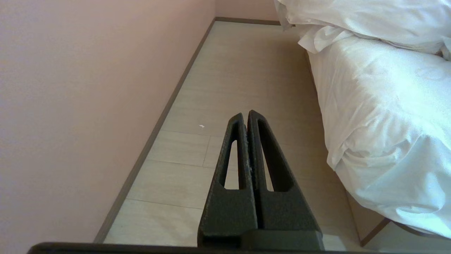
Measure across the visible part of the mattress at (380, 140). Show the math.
Actual size ≈ 44.3 cm
Edges: (380, 41), (380, 213)
Size in the image = 213 - 41 = 172 px
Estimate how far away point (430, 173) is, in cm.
43.3
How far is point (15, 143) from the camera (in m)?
0.429
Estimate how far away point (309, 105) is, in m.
1.298
